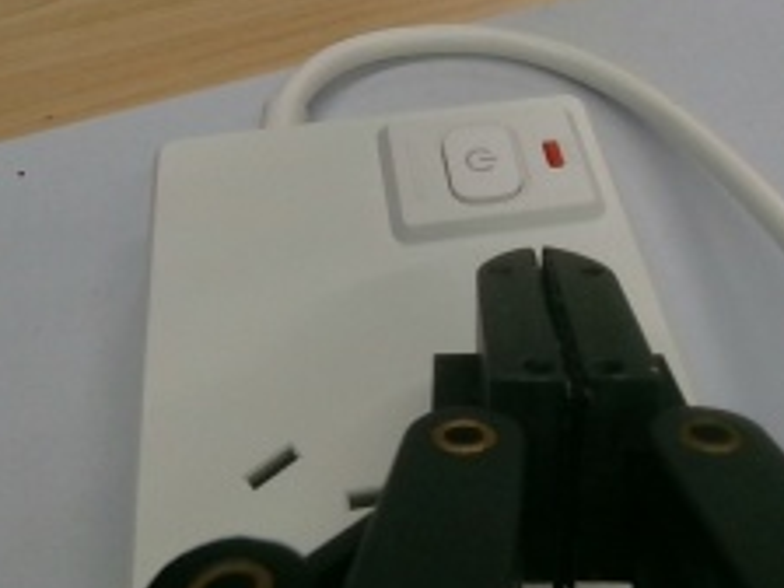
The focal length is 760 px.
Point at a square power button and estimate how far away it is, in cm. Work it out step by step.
Position in the image: (488, 166)
Edges: (385, 183), (586, 155)
Span in pixels = sqrt((586 - 385)**2 + (183 - 155)**2) = 203 px
Real span ~ 3.8 cm
Depth = focal length * real span / span in pixels = 760 * 3.8 / 203 = 14.2 cm
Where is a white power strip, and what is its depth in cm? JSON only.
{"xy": [330, 225], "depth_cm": 13.7}
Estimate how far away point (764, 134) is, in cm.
18.5
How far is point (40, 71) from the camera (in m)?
0.226
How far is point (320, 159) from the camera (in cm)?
14.6
